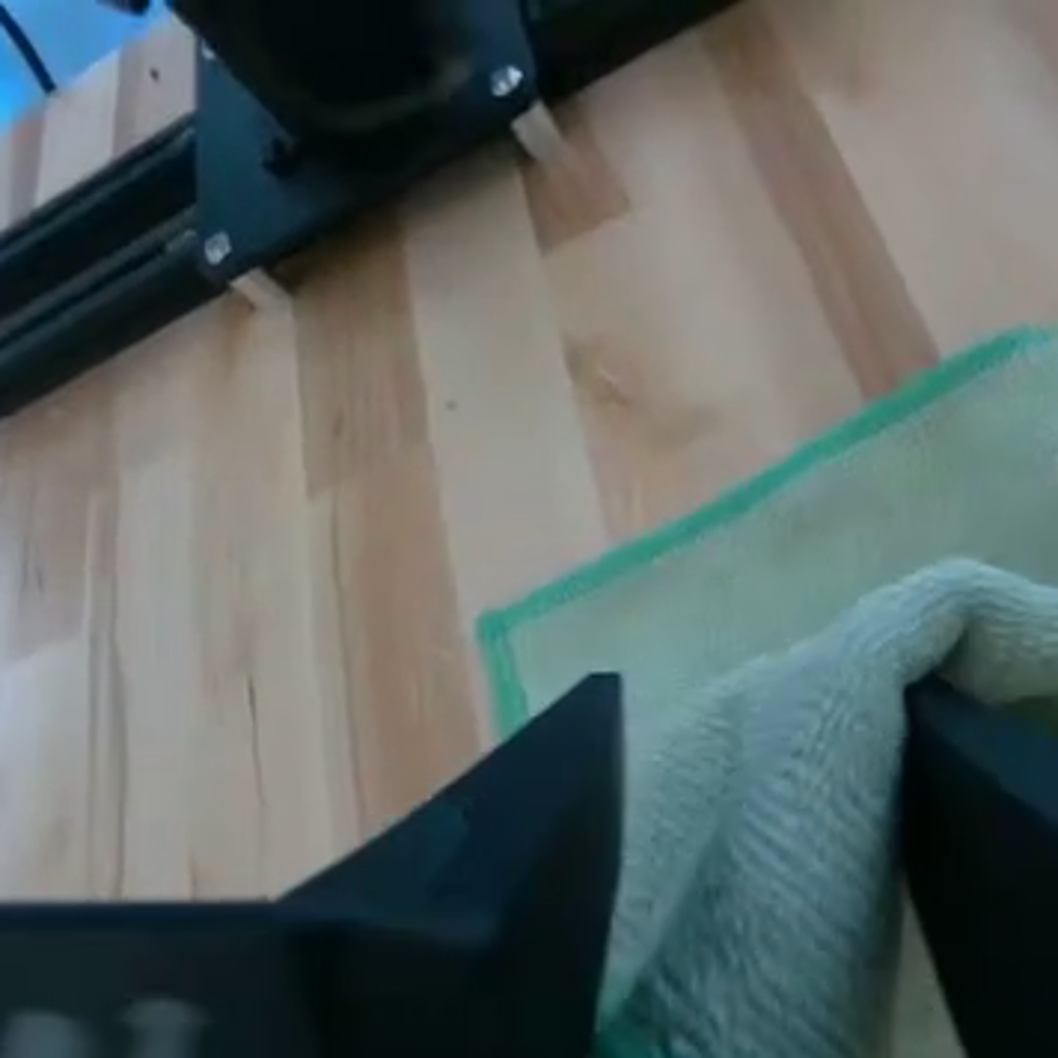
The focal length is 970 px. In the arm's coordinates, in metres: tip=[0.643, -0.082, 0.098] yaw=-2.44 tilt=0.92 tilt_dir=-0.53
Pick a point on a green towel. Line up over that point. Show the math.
Green towel: at (797, 741)
Where the gripper would land: (745, 713)
Offset right in the image ≈ 0.008 m
Offset up in the image ≈ -0.006 m
Image right, in the arm's axes = (cos(yaw), sin(yaw)) = (cos(-2.44), sin(-2.44)) = (-0.764, -0.645)
Image up, in the arm's axes = (-sin(yaw), cos(yaw)) = (0.645, -0.764)
Move = offset right × image right + offset up × image up = 0.008 × (-0.764, -0.645) + (-0.006) × (0.645, -0.764) = (-0.010, -0.001) m
New position = tip + move = (0.643, -0.082) + (-0.010, -0.001) = (0.633, -0.083) m
Distance to move = √((-0.010)² + (-0.001)²) = 0.010 m
Lined up before moving (within 0.02 m)? 0.010 < 0.02, so yes
